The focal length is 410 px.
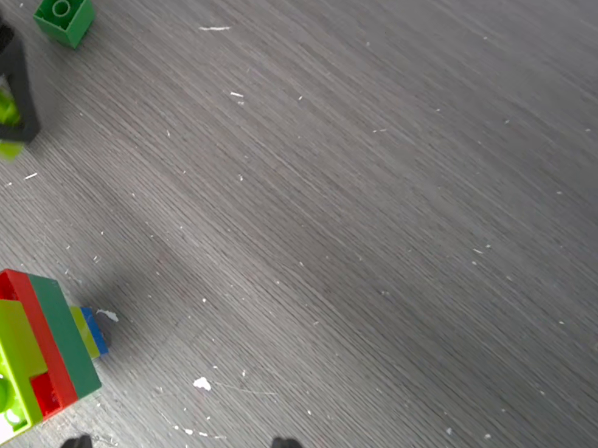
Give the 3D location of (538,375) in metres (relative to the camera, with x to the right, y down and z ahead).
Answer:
(0.136, 0.085, 0.292)

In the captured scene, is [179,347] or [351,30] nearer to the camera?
[179,347]

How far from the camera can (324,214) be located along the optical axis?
0.291m

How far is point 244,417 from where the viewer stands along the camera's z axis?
0.255m

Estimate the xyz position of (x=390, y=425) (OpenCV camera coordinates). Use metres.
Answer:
(0.050, 0.113, 0.270)

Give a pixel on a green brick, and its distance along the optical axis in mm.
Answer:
(62, 14), 265 mm

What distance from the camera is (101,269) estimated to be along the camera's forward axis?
0.844 feet

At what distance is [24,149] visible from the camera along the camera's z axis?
26.4 centimetres

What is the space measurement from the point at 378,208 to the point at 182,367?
0.535 feet

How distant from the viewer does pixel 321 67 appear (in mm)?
314

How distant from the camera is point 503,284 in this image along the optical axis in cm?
30.0

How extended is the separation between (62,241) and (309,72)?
0.696 ft

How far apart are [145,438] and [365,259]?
7.00 inches

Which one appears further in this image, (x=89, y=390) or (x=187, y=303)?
(x=187, y=303)

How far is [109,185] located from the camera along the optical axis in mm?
270

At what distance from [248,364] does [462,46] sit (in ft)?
0.847

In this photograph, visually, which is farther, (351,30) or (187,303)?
(351,30)

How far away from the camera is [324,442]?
26.1cm
